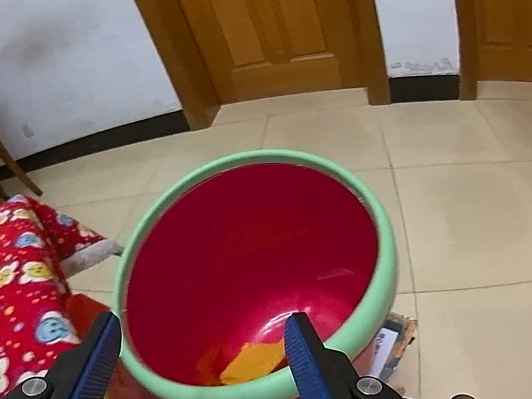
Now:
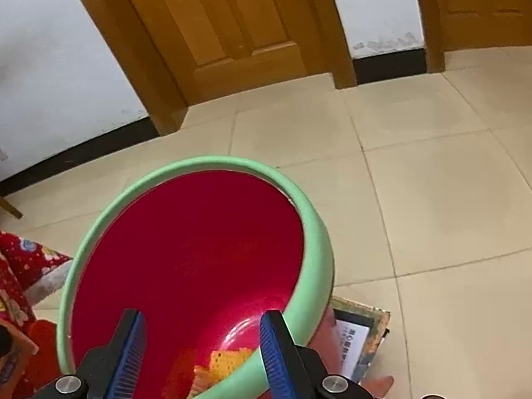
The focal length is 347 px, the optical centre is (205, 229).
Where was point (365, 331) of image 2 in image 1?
[394, 336]
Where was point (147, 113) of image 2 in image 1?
[180, 106]
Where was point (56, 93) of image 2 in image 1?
[91, 76]
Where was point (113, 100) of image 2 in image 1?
[147, 90]
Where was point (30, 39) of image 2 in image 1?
[72, 20]
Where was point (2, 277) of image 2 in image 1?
[45, 246]
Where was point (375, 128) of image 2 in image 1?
[405, 147]
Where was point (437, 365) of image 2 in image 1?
[446, 381]
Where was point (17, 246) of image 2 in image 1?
[54, 219]
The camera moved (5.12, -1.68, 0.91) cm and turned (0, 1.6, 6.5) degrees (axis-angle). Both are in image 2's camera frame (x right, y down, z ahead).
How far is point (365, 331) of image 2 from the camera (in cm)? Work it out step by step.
Same point in image 1: (394, 336)
Lens distortion: too large to triangulate
Depth ≈ 39.5 cm
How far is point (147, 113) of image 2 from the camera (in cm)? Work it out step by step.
Same point in image 1: (180, 106)
Lens distortion: too large to triangulate
Depth ≈ 164.9 cm
